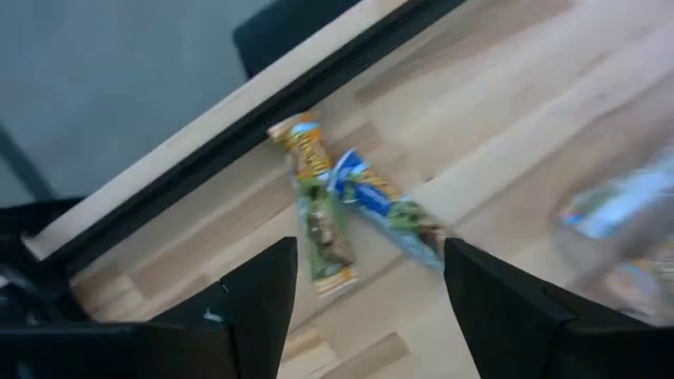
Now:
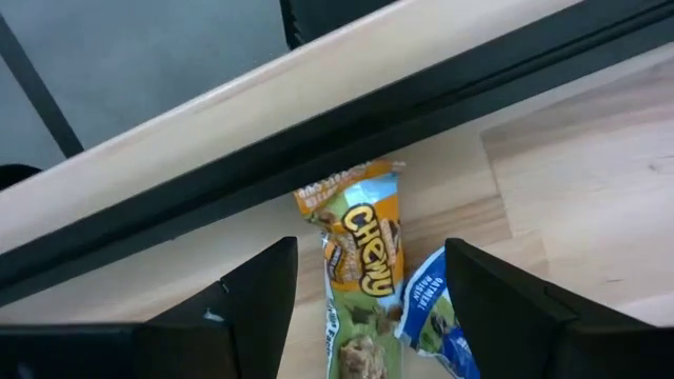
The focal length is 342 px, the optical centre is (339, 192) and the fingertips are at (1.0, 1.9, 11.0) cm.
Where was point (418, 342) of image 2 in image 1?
[343, 195]
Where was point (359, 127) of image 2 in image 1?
[292, 98]
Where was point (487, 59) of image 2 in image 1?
[340, 53]
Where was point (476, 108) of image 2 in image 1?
[342, 76]
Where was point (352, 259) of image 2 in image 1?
[301, 158]
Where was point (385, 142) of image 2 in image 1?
[305, 102]
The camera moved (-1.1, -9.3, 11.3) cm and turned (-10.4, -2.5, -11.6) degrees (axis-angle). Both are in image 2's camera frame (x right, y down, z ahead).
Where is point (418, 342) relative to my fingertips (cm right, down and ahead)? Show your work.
In image 1: (343, 195)
Lens distortion: small
Corrected for the turn = (343, 195) rotated by (10.4, 2.5, 11.6) degrees = (364, 135)
Shift in y = 135 - 342 = -207 px
Pixels from centre = 135 - 192 = -57 px
Depth = (focal length · move down - pixels from centre · move ahead) / shift = (342 · (-9.3) - (-57) · 11.3) / (-207) = (-3180.6 - (-644.1)) / (-207) = -2536.5 / (-207) = 12.3 cm
Right of the camera = (x - centre x) · depth / focal length = (418 - 339) · 12.3 / 342 = 2.8 cm
Down from the camera = (y - centre y) · depth / focal length = (342 - 192) · 12.3 / 342 = 5.4 cm
From the fingertips = (right, down, depth) - fingertips = (2.8, 5.4, 12.3) - (1.0, 1.9, 11.0) = (1.8, 3.5, 1.3) cm
Between the fingers? no
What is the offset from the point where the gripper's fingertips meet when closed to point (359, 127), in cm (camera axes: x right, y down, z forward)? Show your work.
In image 1: (292, 98)
Lens distortion: small
Corrected for the turn = (292, 98) rotated by (10.4, 2.5, 11.6) degrees = (332, 21)
Shift in y = 21 - 127 = -106 px
Pixels from centre = 21 - 192 = -171 px
Depth = (focal length · move down - pixels from centre · move ahead) / shift = (342 · (-9.3) - (-171) · 11.3) / (-106) = (-3180.6 - (-1932.3)) / (-106) = -1248.3 / (-106) = 11.8 cm
Right of the camera = (x - centre x) · depth / focal length = (359 - 339) · 11.8 / 342 = 0.7 cm
Down from the camera = (y - centre y) · depth / focal length = (127 - 192) · 11.8 / 342 = -2.2 cm
From the fingertips = (right, down, depth) - fingertips = (0.7, -2.2, 11.8) - (1.0, 1.9, 11.0) = (-0.3, -4.1, 0.8) cm
Between the fingers? no
